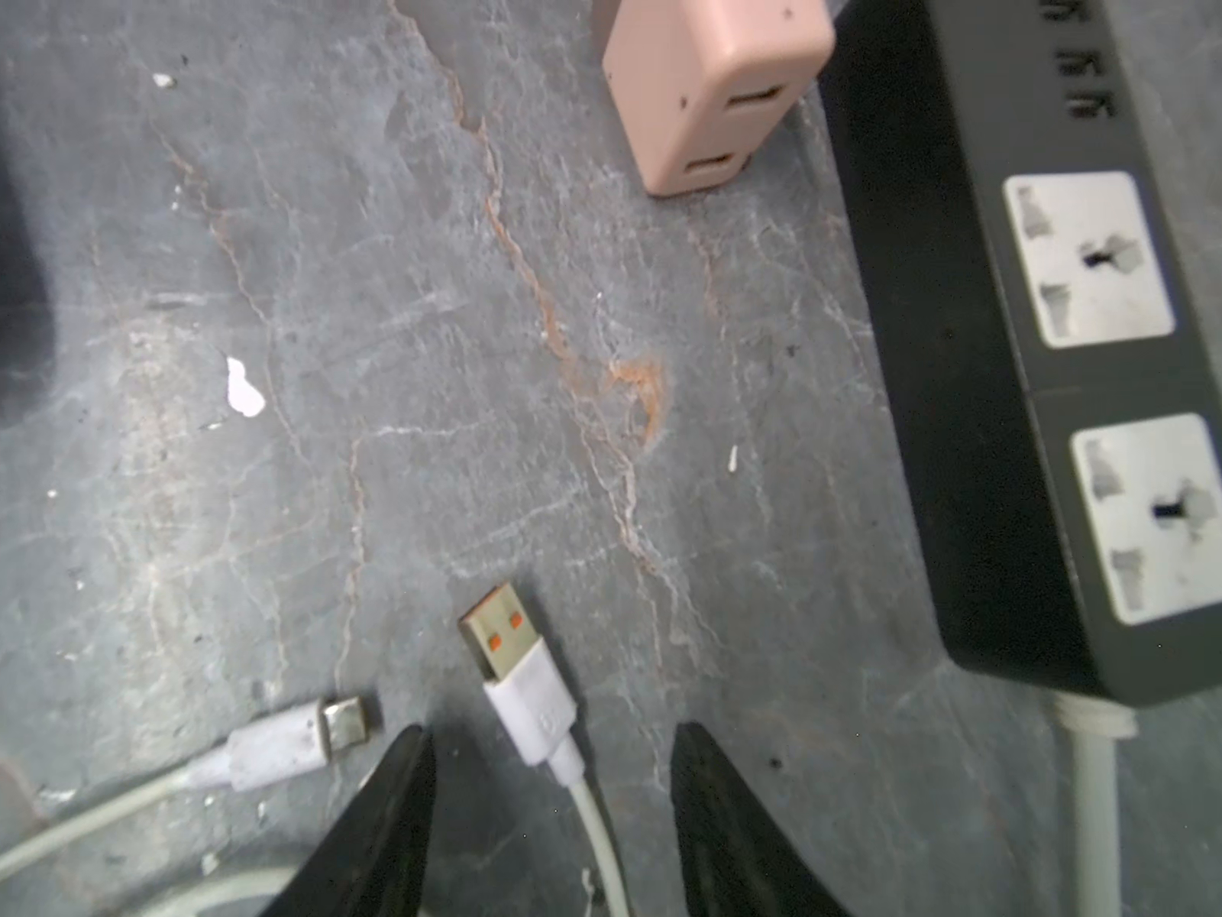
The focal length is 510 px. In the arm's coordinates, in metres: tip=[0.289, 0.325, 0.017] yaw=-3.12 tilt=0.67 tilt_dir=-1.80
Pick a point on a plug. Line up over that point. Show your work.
Plug: pixel (714, 65)
Where the gripper would land: (555, 743)
Gap right in the picture ~ 0.021 m
Gap up in the picture ~ 0.112 m
Picture right, in the arm's axes = (cos(yaw), sin(yaw)) = (cos(-3.12), sin(-3.12)) = (-1.000, -0.022)
Picture up, in the arm's axes = (-sin(yaw), cos(yaw)) = (0.022, -1.000)
Move = gap right * picture right + gap up * picture up = 0.021 * (-1.000, -0.022) + 0.112 * (0.022, -1.000) = (-0.019, -0.112) m
Target = tip + move = (0.289, 0.325) + (-0.019, -0.112) = (0.270, 0.213) m
Distance to move = sqrt((-0.019)**2 + (-0.112)**2) = 0.114 m
Lined up to begin with (within 0.02 m)? 0.114 >= 0.02, so no
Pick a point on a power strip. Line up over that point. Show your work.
Power strip: pixel (1091, 542)
Where the gripper would land: (555, 743)
Gap right in the picture ~ 0.096 m
Gap up in the picture ~ 0.036 m
Picture right, in the arm's axes = (cos(yaw), sin(yaw)) = (cos(-3.12), sin(-3.12)) = (-1.000, -0.022)
Picture up, in the arm's axes = (-sin(yaw), cos(yaw)) = (0.022, -1.000)
Move = gap right * picture right + gap up * picture up = 0.096 * (-1.000, -0.022) + 0.036 * (0.022, -1.000) = (-0.095, -0.038) m
Target = tip + move = (0.289, 0.325) + (-0.095, -0.038) = (0.194, 0.287) m
Distance to move = sqrt((-0.095)**2 + (-0.038)**2) = 0.102 m
Lined up to begin with (within 0.02 m)? 0.102 >= 0.02, so no
